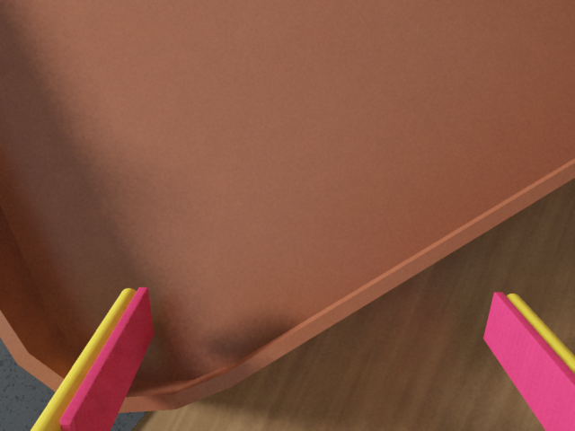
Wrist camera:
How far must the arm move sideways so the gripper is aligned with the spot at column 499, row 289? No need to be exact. It comes to 5 centimeters to the right.
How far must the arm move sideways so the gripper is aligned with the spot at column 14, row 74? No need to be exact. It comes to 9 centimeters to the left.
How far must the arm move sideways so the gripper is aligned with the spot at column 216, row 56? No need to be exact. It comes to 3 centimeters to the left.
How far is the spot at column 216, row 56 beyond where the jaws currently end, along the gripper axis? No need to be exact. Roughly 5 centimeters ahead of the tips.
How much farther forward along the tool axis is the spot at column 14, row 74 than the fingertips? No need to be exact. About 5 centimeters along the axis.
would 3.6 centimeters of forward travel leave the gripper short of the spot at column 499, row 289 no
